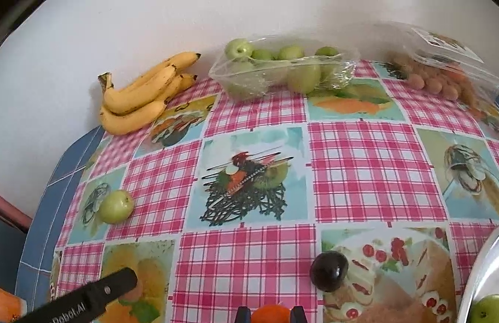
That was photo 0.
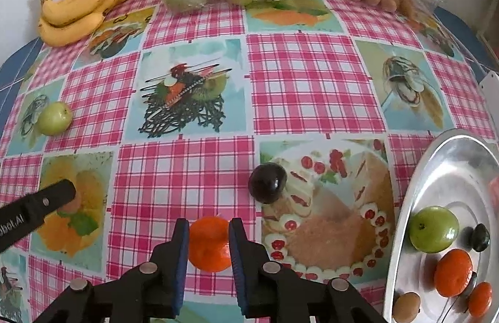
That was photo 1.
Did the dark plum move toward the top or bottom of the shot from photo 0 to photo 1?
Top.
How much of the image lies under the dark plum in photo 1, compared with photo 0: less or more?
More.
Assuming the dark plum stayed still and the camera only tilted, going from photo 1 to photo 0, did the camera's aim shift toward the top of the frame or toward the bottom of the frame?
Toward the top of the frame.
